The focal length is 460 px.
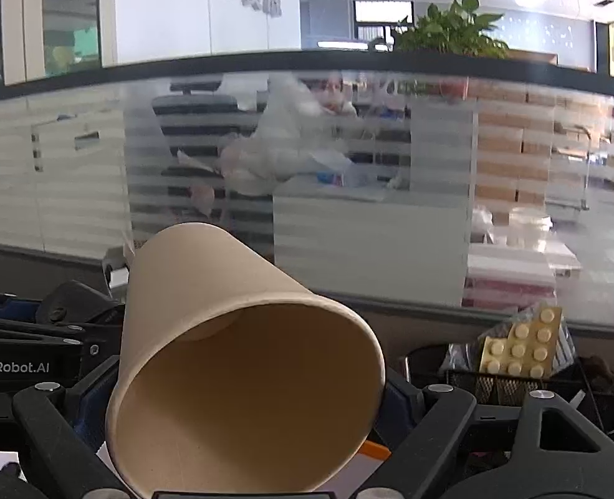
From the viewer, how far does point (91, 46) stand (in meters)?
1.188

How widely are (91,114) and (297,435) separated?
422mm

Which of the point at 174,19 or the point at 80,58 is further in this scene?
the point at 174,19

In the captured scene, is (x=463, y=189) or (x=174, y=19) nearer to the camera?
(x=463, y=189)

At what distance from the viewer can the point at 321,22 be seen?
175.56 inches

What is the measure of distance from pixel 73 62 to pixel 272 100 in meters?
1.056

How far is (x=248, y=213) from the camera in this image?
16.58 inches

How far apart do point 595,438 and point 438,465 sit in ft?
0.110

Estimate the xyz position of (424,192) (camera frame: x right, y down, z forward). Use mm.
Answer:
(97, -46, 373)

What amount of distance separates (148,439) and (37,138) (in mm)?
472

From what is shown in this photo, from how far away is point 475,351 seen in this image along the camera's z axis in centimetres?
37.8

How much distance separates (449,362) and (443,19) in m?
1.034

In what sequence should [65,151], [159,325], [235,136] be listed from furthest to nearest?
[65,151] → [235,136] → [159,325]

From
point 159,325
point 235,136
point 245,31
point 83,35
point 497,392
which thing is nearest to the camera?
point 159,325

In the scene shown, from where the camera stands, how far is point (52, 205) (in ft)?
1.587

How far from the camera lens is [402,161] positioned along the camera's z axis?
0.370 meters

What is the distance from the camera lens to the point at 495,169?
0.350 metres

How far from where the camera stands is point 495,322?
384 millimetres

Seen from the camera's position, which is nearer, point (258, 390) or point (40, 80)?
point (258, 390)

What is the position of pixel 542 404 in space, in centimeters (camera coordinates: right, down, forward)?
(5.0, 3.1, 8.4)

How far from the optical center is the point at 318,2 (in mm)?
4387

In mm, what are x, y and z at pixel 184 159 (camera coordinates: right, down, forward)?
(-114, -84, 420)

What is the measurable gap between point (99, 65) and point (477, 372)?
1.338 m
